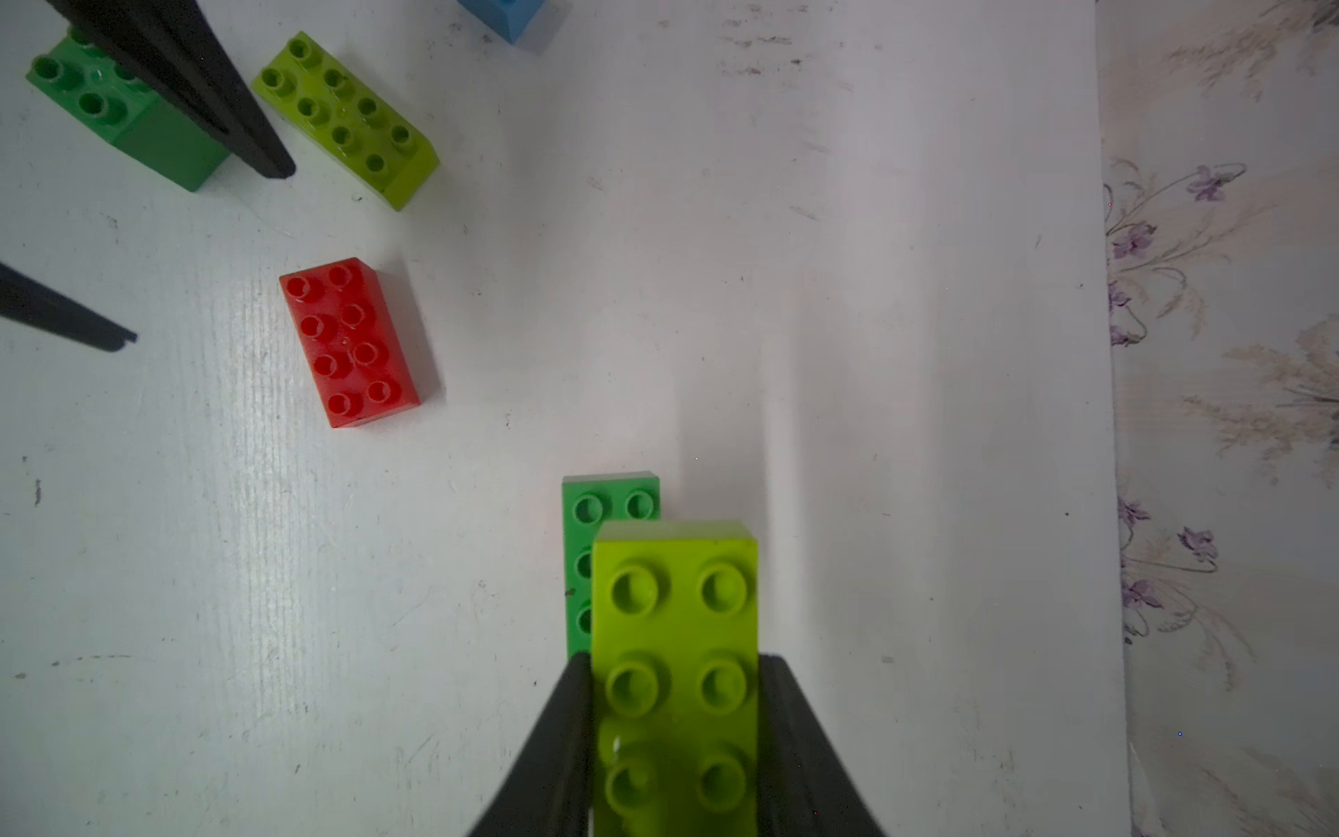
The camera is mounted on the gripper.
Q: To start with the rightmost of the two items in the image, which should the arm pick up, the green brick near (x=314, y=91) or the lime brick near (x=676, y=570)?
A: the lime brick
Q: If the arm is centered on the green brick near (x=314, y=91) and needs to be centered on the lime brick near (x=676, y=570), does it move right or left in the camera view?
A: right
